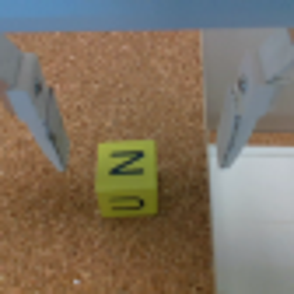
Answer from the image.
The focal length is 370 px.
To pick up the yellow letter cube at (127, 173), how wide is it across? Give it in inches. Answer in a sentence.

A gripper closing on the yellow letter cube at (127, 173) needs an opening of about 1.4 in.

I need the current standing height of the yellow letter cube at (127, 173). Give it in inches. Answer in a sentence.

In this pose, the height of the yellow letter cube at (127, 173) is 1.3 in.

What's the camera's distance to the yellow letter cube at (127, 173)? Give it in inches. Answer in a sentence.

The camera sees the yellow letter cube at (127, 173) at a depth of 8.4 in.

